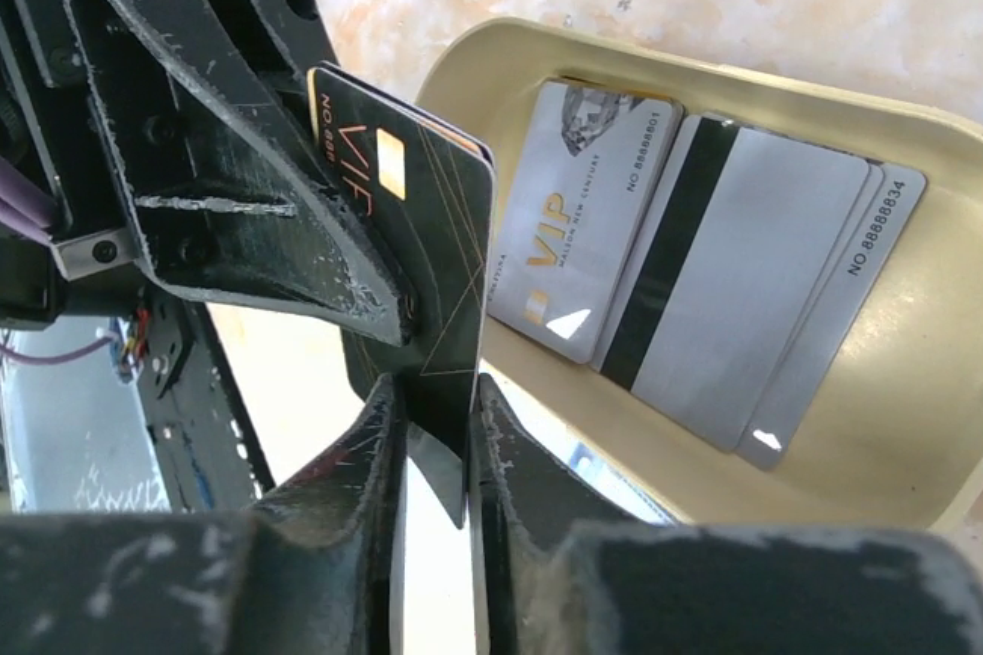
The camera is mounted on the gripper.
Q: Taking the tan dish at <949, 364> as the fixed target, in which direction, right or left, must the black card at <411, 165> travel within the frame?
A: right
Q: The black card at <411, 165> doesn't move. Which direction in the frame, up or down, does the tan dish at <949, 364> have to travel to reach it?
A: up
